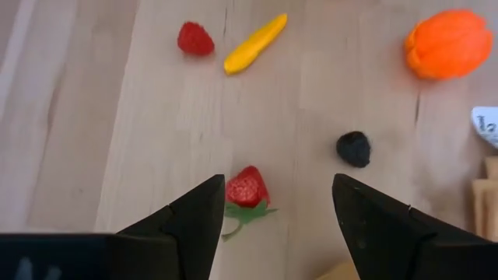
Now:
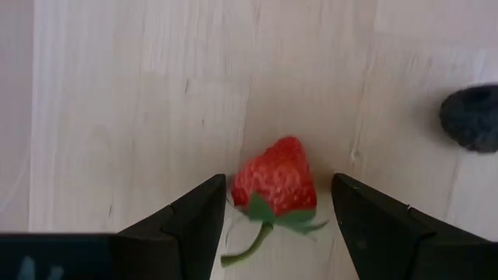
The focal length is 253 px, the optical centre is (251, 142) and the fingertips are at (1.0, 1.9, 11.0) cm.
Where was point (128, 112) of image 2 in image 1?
[168, 153]
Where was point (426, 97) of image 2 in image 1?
[329, 139]
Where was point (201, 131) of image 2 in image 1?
[208, 163]
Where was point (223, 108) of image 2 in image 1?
[220, 149]
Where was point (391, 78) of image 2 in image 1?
[310, 131]
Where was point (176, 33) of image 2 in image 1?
[196, 109]
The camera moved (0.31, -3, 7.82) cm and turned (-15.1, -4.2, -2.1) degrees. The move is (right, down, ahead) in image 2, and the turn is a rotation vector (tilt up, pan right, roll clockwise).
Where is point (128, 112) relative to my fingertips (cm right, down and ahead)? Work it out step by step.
In image 1: (168, 153)
Lens distortion: small
Without the rotation = (168, 153) rotated by (15.1, 4.2, 2.1) degrees = (187, 83)
Disparity in x = 187 - 128 = 59 px
Pixels from centre = 187 - 251 = -64 px
Depth = (focal length * move right - pixels from centre * move ahead) / disparity = (253 * 0.31 - (-64) * 7.82) / 59 = (78.43 - (-500.48)) / 59 = 578.91 / 59 = 9.8 cm
Right of the camera = (x - centre x) * depth / focal length = (128 - 251) * 9.8 / 253 = -4.8 cm
Down from the camera = (y - centre y) * depth / focal length = (112 - 142) * 9.8 / 253 = -1.2 cm
Offset = (right, down, depth) - fingertips = (-4.8, -1.2, 9.8) - (1.0, 1.9, 11.0) = (-5.8, -3.1, -1.2) cm
Between the fingers? no
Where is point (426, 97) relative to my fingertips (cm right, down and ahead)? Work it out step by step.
In image 1: (329, 139)
Lens distortion: small
Without the rotation = (329, 139) rotated by (15.1, 4.2, 2.1) degrees = (355, 73)
Disparity in x = 355 - 426 = -71 px
Pixels from centre = 355 - 251 = 104 px
Depth = (focal length * move right - pixels from centre * move ahead) / disparity = (253 * 0.31 - 104 * 7.82) / (-71) = (78.43 - 813.28) / (-71) = -734.85 / (-71) = 10.3 cm
Right of the camera = (x - centre x) * depth / focal length = (426 - 251) * 10.3 / 253 = 7.1 cm
Down from the camera = (y - centre y) * depth / focal length = (97 - 142) * 10.3 / 253 = -1.8 cm
Offset = (right, down, depth) - fingertips = (7.1, -1.8, 10.3) - (1.0, 1.9, 11.0) = (6.1, -3.7, -0.7) cm
Between the fingers? no
